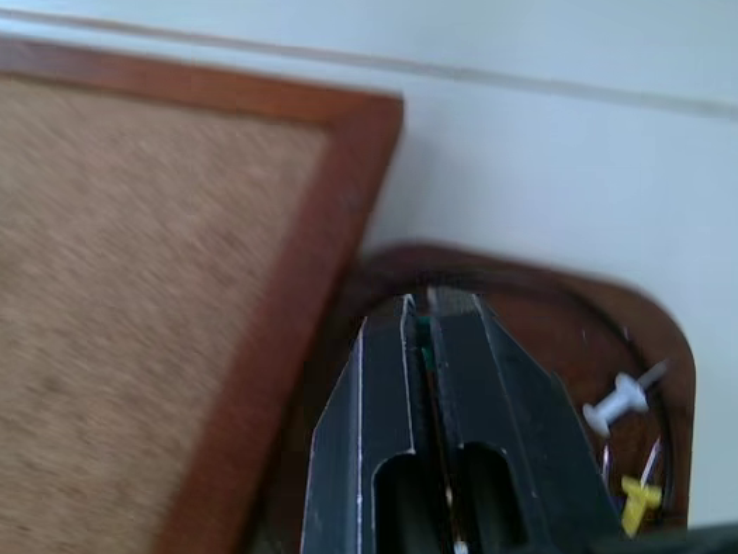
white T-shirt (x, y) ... not in view
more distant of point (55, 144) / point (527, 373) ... point (55, 144)
